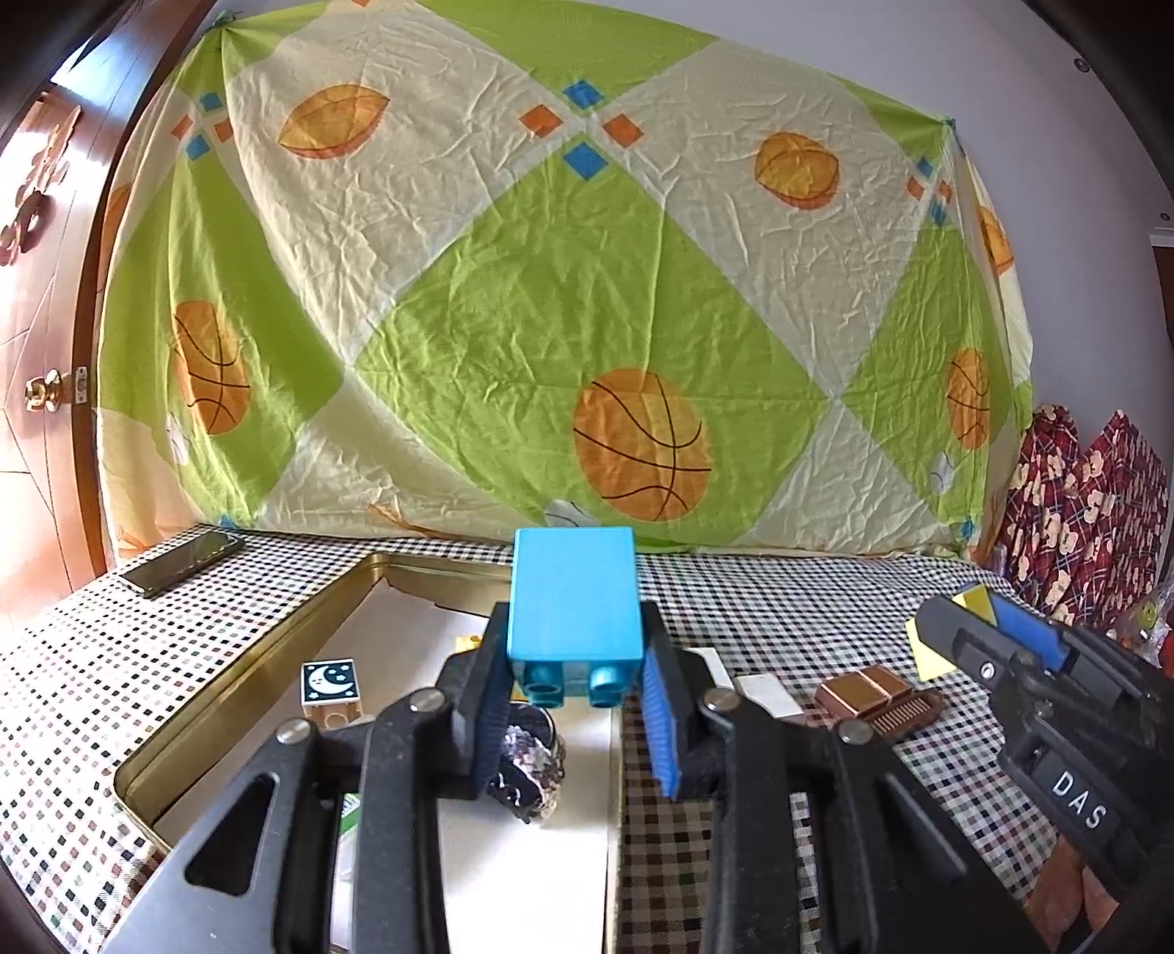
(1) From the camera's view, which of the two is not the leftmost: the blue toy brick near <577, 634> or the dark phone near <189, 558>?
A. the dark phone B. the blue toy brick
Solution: B
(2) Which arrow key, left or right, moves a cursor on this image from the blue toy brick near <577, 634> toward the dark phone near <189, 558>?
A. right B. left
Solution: B
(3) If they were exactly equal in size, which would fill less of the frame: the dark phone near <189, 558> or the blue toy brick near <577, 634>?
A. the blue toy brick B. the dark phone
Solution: B
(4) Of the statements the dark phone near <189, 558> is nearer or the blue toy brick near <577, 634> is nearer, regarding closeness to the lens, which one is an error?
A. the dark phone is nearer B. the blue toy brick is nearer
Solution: A
